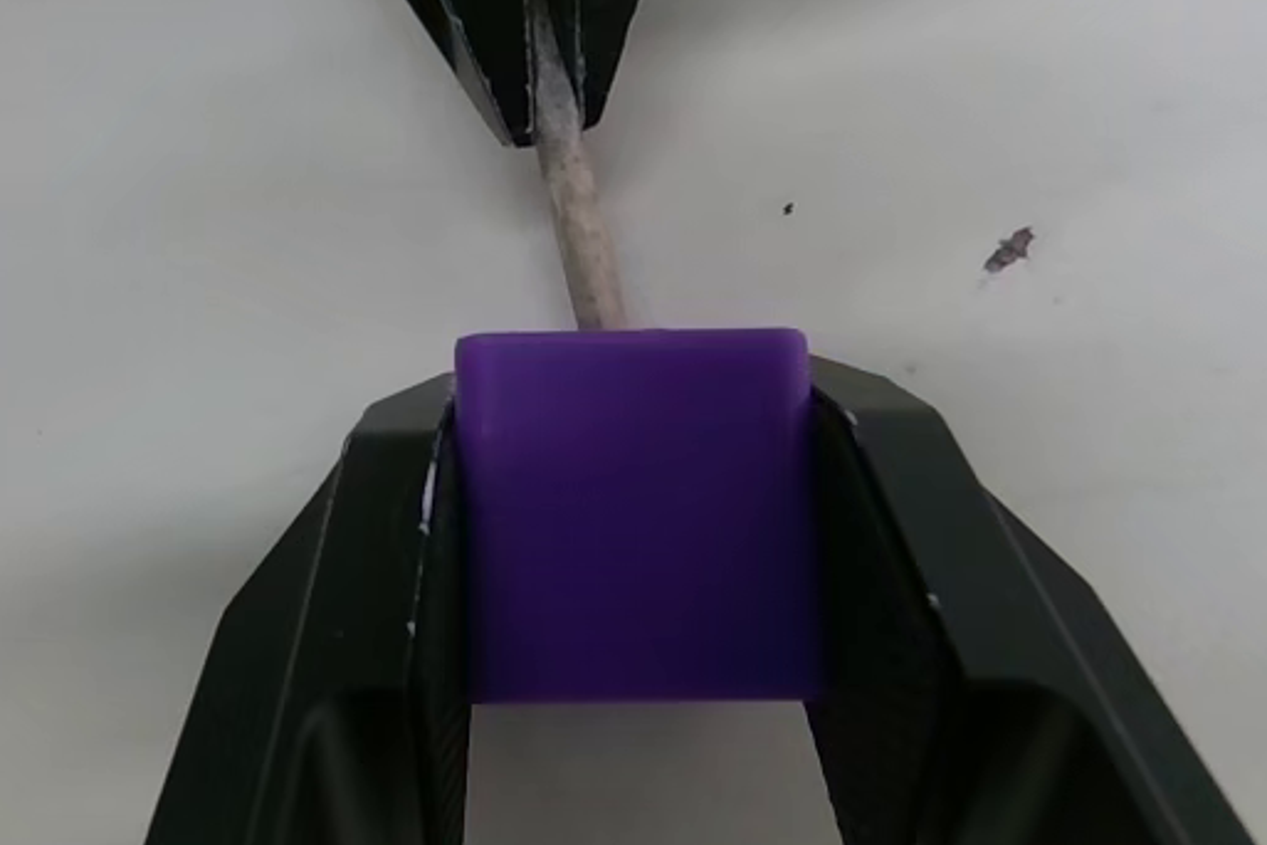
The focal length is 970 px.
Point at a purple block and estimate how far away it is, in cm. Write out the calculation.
Position in the image: (638, 515)
Edge pixels: (632, 333), (642, 701)
Span in the image = √((642 − 632)² + (701 − 333)²) = 368 px
True span ≈ 2.9 cm
Distance from the camera = focal length × true span ÷ span in the image = 970 × 2.9 ÷ 368 = 7.6 cm
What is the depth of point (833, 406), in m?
0.077
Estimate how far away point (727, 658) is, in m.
0.074
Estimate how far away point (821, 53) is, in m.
0.108
